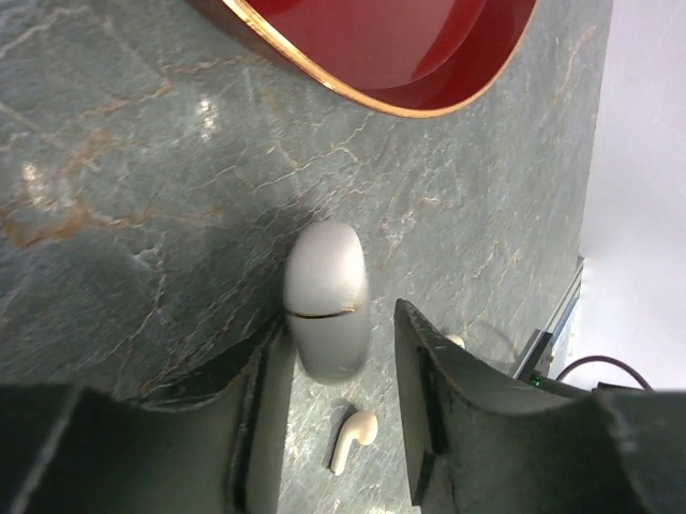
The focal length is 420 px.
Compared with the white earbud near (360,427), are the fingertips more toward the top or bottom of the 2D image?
top
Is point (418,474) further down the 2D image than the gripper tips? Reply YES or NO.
YES
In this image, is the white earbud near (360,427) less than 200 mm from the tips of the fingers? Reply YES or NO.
YES
